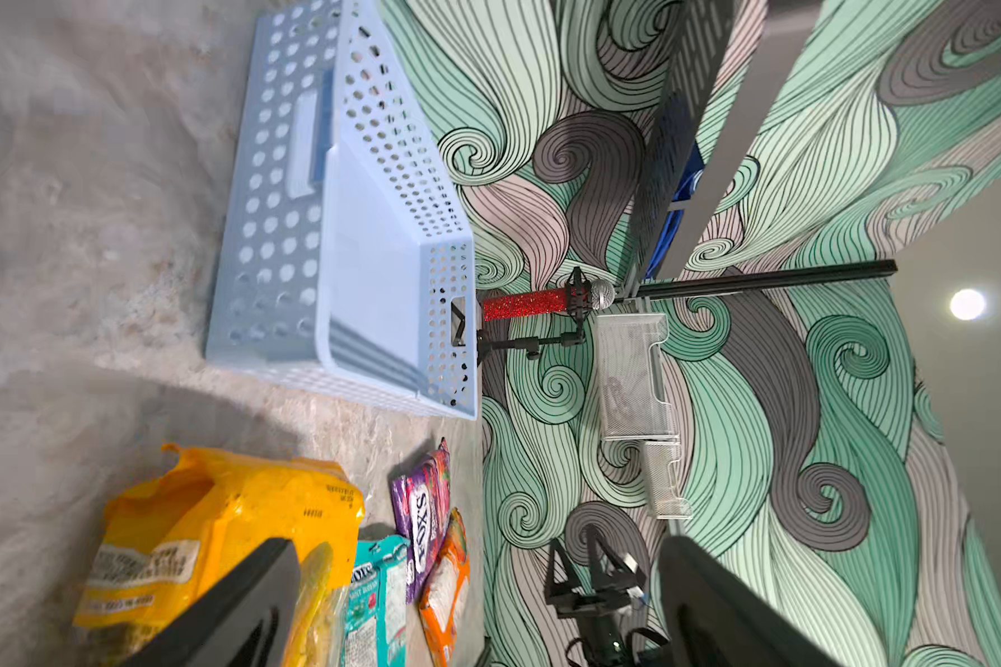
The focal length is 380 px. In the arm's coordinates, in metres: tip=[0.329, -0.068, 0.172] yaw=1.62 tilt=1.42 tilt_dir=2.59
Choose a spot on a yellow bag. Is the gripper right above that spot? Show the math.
Yellow bag: pixel (190, 521)
Where the gripper would land: (18, 556)
Error right in the image ≈ 0.024 m
Error up in the image ≈ 0.011 m
Image right, in the arm's axes = (cos(yaw), sin(yaw)) = (cos(1.62), sin(1.62)) = (-0.049, 0.999)
Image up, in the arm's axes = (-sin(yaw), cos(yaw)) = (-0.999, -0.049)
Move = error right × image right + error up × image up = 0.024 × (-0.049, 0.999) + 0.011 × (-0.999, -0.049) = (-0.012, 0.023) m
Target = tip + move = (0.329, -0.068) + (-0.012, 0.023) = (0.317, -0.045) m
Distance to move = √((-0.012)² + 0.023²) = 0.026 m
Lined up (within 0.02 m)? 0.026 ≥ 0.02, so no
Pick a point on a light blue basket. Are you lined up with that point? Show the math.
Light blue basket: pixel (347, 239)
Where the gripper would land: (18, 556)
Error right in the image ≈ 0.127 m
Error up in the image ≈ 0.248 m
Image right, in the arm's axes = (cos(yaw), sin(yaw)) = (cos(1.62), sin(1.62)) = (-0.049, 0.999)
Image up, in the arm's axes = (-sin(yaw), cos(yaw)) = (-0.999, -0.049)
Move = error right × image right + error up × image up = 0.127 × (-0.049, 0.999) + 0.248 × (-0.999, -0.049) = (-0.254, 0.115) m
Target = tip + move = (0.329, -0.068) + (-0.254, 0.115) = (0.075, 0.047) m
Distance to move = √((-0.254)² + 0.115²) = 0.279 m
Lined up (within 0.02 m)? 0.279 ≥ 0.02, so no
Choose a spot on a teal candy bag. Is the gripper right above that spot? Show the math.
Teal candy bag: pixel (384, 555)
Where the gripper would land: (18, 556)
Error right in the image ≈ 0.282 m
Error up in the image ≈ 0.000 m
Image right, in the arm's axes = (cos(yaw), sin(yaw)) = (cos(1.62), sin(1.62)) = (-0.049, 0.999)
Image up, in the arm's axes = (-sin(yaw), cos(yaw)) = (-0.999, -0.049)
Move = error right × image right + error up × image up = 0.282 × (-0.049, 0.999) + 0.000 × (-0.999, -0.049) = (-0.014, 0.282) m
Target = tip + move = (0.329, -0.068) + (-0.014, 0.282) = (0.315, 0.214) m
Distance to move = √((-0.014)² + 0.282²) = 0.282 m
Lined up (within 0.02 m)? 0.282 ≥ 0.02, so no
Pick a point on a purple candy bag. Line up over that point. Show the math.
Purple candy bag: pixel (418, 491)
Where the gripper would land: (18, 556)
Error right in the image ≈ 0.323 m
Error up in the image ≈ 0.062 m
Image right, in the arm's axes = (cos(yaw), sin(yaw)) = (cos(1.62), sin(1.62)) = (-0.049, 0.999)
Image up, in the arm's axes = (-sin(yaw), cos(yaw)) = (-0.999, -0.049)
Move = error right × image right + error up × image up = 0.323 × (-0.049, 0.999) + 0.062 × (-0.999, -0.049) = (-0.078, 0.320) m
Target = tip + move = (0.329, -0.068) + (-0.078, 0.320) = (0.251, 0.252) m
Distance to move = √((-0.078)² + 0.320²) = 0.329 m
Lined up already (within 0.02 m)? 0.329 ≥ 0.02, so no
